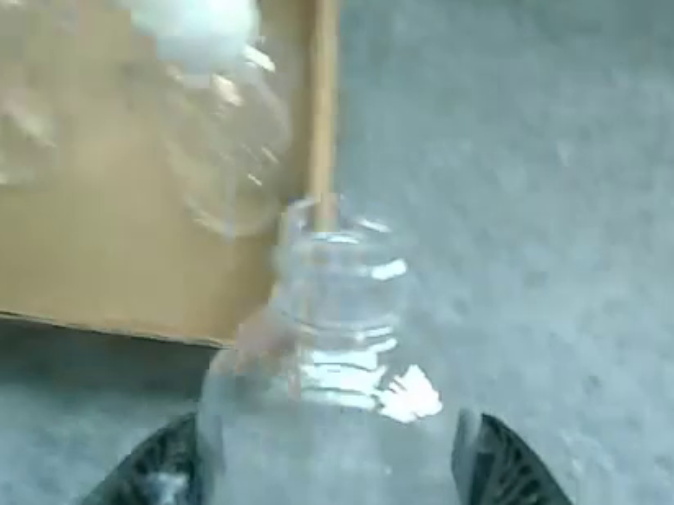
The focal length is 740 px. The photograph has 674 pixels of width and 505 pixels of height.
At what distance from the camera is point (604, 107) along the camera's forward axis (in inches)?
11.57

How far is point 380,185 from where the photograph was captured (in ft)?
0.903

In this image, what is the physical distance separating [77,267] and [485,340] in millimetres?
146

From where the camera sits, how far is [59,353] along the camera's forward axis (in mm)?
250

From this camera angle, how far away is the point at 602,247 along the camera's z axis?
11.09 inches

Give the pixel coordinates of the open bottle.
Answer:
(337, 332)

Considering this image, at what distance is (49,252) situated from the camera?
25.5 centimetres

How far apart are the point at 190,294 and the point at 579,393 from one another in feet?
0.479

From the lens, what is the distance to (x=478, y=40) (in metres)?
0.292

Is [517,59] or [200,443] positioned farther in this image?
[517,59]

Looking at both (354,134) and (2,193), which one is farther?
(354,134)

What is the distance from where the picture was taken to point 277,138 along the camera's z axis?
0.272 metres

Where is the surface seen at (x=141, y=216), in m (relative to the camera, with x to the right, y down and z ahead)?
(-0.068, -0.012, 0.261)

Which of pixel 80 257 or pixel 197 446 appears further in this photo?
pixel 80 257

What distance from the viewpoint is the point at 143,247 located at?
10.21 inches

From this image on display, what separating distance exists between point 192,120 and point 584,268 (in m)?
0.156

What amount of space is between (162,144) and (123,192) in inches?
0.86

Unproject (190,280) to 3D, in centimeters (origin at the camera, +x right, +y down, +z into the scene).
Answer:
(-5.1, 1.0, 25.9)
